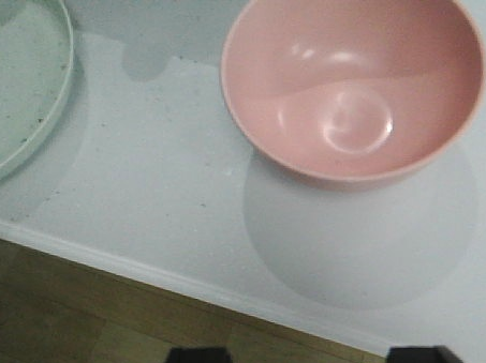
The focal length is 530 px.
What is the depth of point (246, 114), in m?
0.286
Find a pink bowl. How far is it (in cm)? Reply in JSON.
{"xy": [351, 91], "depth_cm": 33.3}
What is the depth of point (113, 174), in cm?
31.8
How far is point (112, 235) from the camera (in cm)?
30.6
